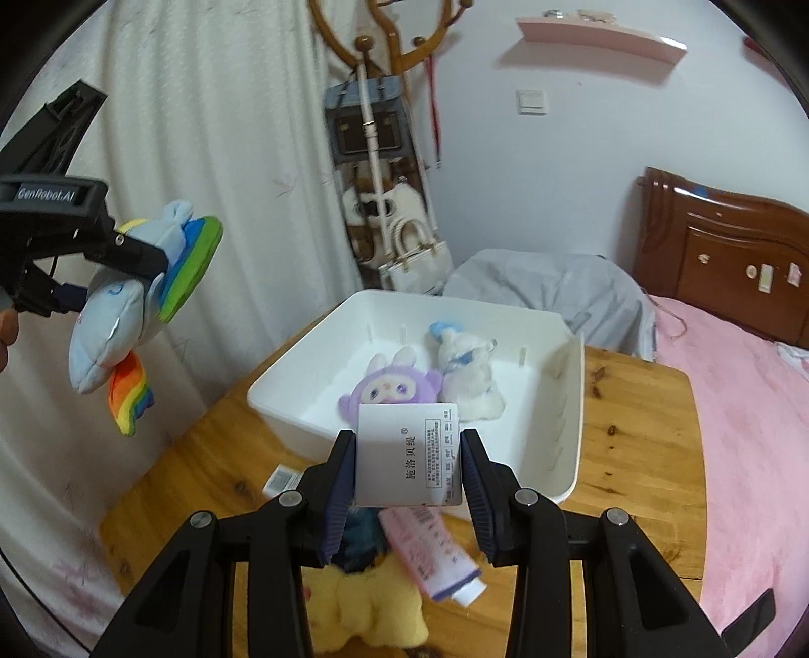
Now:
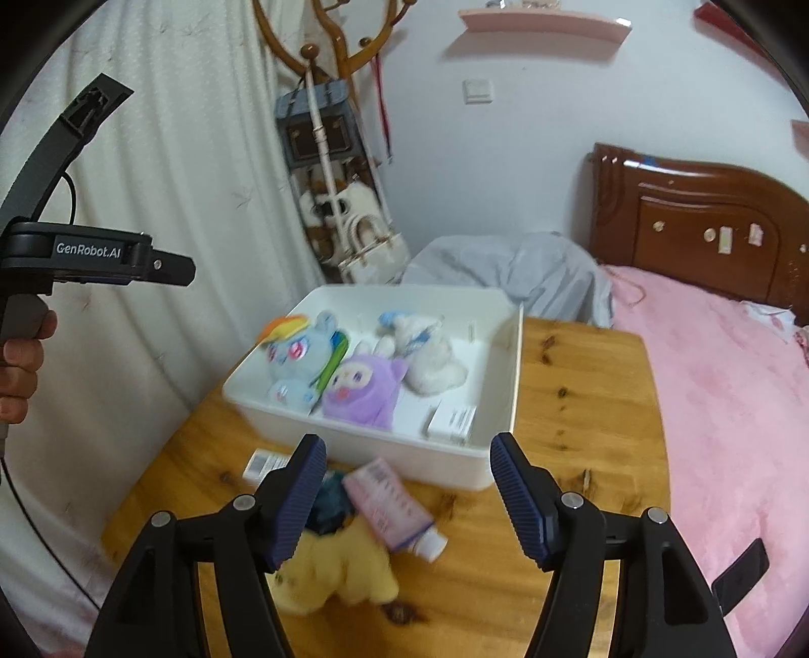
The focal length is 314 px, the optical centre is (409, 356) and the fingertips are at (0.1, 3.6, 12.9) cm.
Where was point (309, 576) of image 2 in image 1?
[333, 618]
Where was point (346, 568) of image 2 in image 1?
[376, 612]
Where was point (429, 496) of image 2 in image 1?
[465, 534]
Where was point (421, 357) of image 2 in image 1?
[456, 379]
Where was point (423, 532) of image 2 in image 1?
[466, 581]
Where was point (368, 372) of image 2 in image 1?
[413, 386]
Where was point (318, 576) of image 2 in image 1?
[344, 618]
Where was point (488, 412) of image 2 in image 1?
[537, 446]
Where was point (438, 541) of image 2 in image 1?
[477, 588]
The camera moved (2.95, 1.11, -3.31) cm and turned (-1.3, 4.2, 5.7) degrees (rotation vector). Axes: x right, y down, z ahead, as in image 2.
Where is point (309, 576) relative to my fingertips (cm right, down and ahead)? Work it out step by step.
Match in image 1: (333, 618)
Lens distortion: too large to triangulate
Estimated depth ≈ 18.3 cm
Right of the camera ≈ -7.5 cm
Down from the camera ≈ 16.4 cm
Offset = (right, down, depth) - fingertips = (-7.5, 16.4, 18.3) - (0.1, 3.6, 12.9) = (-7.6, 12.8, 5.4) cm
Is that point where the fingertips would close? no
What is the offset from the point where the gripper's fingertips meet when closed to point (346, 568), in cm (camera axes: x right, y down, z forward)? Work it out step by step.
Match in image 1: (376, 612)
Lens distortion: too large to triangulate
Estimated depth ≈ 18.8 cm
Right of the camera ≈ -4.6 cm
Down from the camera ≈ 15.4 cm
Offset = (right, down, depth) - fingertips = (-4.6, 15.4, 18.8) - (0.1, 3.6, 12.9) = (-4.7, 11.8, 5.9) cm
Is that point where the fingertips would close? no
